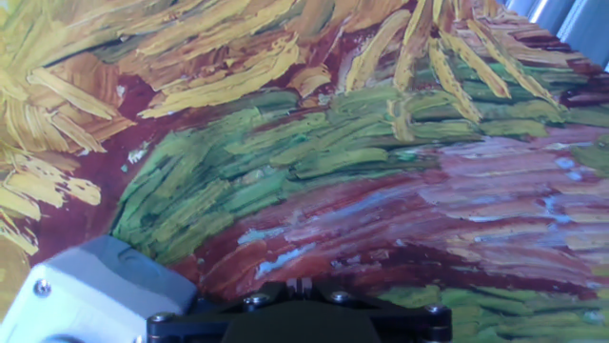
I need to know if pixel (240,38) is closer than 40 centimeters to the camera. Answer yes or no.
Yes.
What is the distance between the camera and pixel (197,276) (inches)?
Depth: 10.6 inches.
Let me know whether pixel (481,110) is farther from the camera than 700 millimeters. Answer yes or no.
No.
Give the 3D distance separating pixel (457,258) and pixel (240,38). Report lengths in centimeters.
Roughly 19.4 centimeters in a straight line.
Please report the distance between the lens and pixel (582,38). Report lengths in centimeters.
Roughly 27.2 centimeters from the viewpoint.
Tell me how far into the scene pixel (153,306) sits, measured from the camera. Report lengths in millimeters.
That's 216 millimeters.
